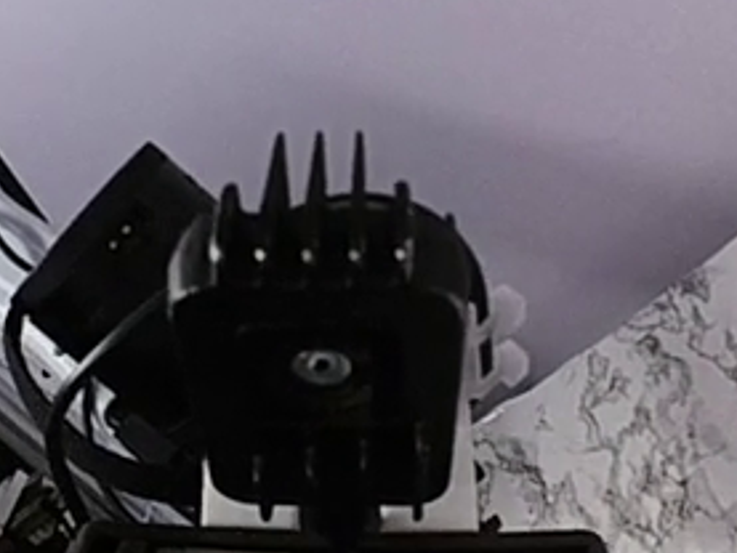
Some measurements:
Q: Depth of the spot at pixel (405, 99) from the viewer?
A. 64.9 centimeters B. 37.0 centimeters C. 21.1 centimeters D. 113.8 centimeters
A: A
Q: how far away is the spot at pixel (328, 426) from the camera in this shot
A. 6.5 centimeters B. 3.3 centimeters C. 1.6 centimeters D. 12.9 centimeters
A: D
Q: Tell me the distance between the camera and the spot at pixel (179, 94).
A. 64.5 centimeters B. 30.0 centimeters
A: A
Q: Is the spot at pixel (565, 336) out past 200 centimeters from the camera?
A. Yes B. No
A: B
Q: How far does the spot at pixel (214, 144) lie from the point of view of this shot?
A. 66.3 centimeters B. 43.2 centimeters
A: A
